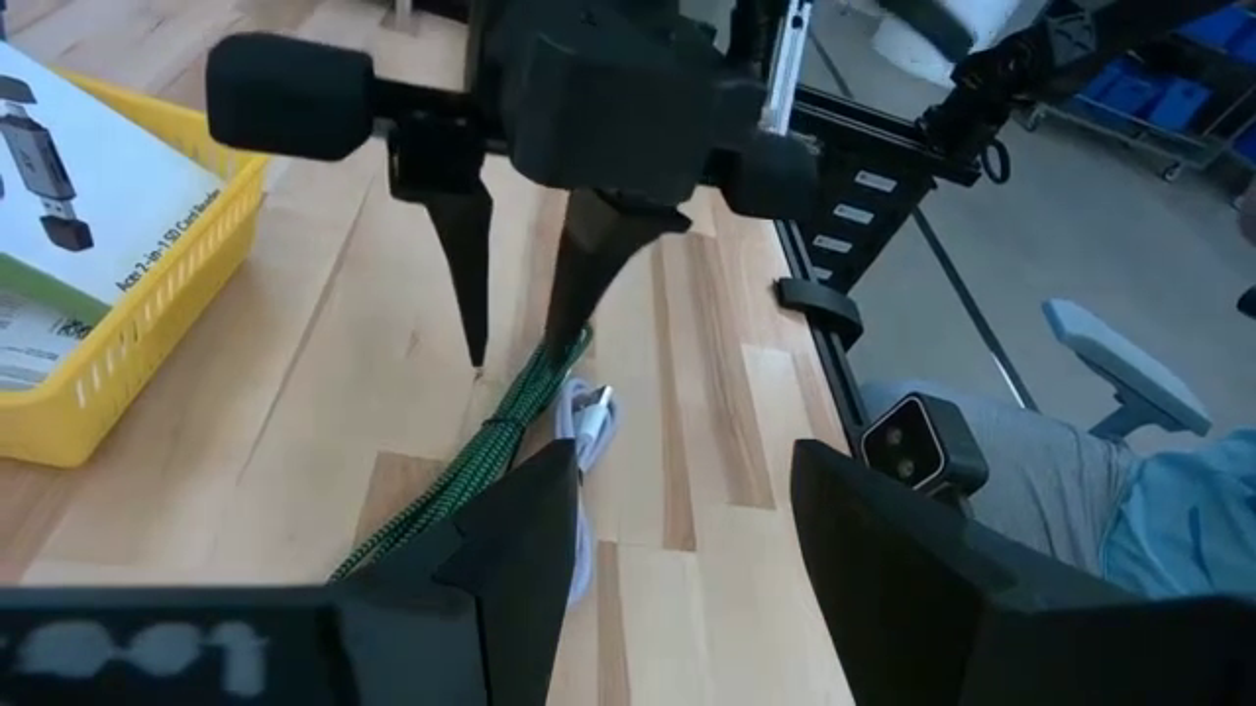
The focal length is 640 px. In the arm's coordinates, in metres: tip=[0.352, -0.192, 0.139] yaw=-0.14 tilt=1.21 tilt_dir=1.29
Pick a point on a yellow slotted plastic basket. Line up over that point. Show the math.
Yellow slotted plastic basket: pixel (59, 418)
Where the gripper would land: below the image
Error right in the image ≈ -0.152 m
Error up in the image ≈ 0.059 m
Image right, in the arm's axes = (cos(yaw), sin(yaw)) = (cos(-0.14), sin(-0.14)) = (0.990, -0.140)
Image up, in the arm's axes = (-sin(yaw), cos(yaw)) = (0.140, 0.990)
Move = error right × image right + error up × image up = -0.152 × (0.990, -0.140) + 0.059 × (0.140, 0.990) = (-0.142, 0.080) m
Goal = tip + move = (0.352, -0.192) + (-0.142, 0.080) = (0.210, -0.112) m
Distance to move = √((-0.142)² + 0.080²) = 0.163 m
Lined up before moving (within 0.02 m)? 0.163 ≥ 0.02, so no
